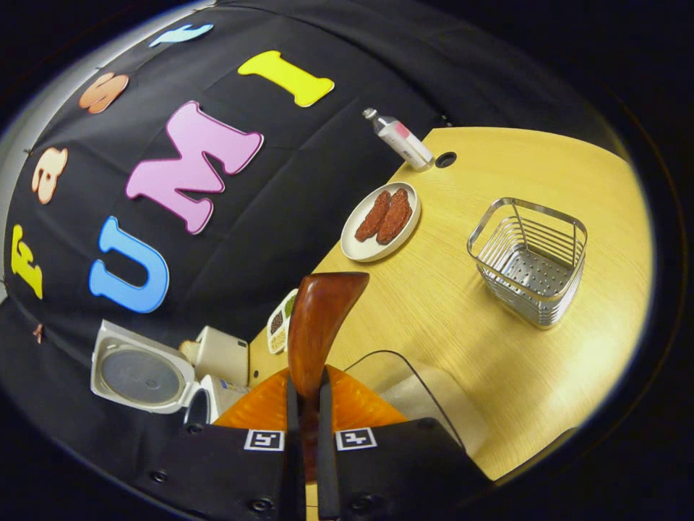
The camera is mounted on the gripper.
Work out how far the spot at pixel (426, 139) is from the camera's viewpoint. Around 0.519 m.
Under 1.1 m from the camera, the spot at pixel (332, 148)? Yes
